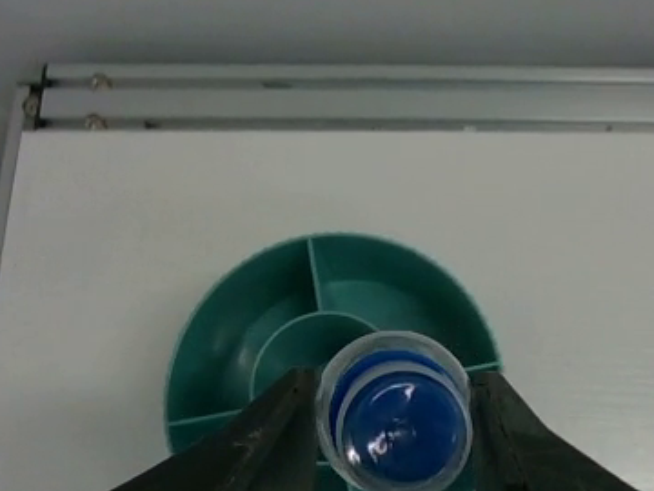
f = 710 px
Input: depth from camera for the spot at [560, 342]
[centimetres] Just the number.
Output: 39.3
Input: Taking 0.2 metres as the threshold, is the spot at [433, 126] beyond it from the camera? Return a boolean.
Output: True
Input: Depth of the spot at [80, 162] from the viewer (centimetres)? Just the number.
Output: 47.6
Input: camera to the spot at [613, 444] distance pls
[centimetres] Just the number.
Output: 37.0
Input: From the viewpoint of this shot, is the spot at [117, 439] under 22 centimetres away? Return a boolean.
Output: False
